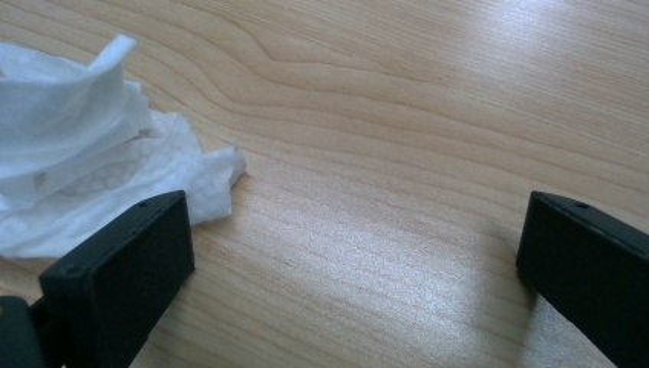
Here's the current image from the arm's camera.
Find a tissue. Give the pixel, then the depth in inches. (x=94, y=175), 3.4 inches
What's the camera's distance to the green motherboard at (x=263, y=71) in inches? This photo doesn't show any green motherboard.
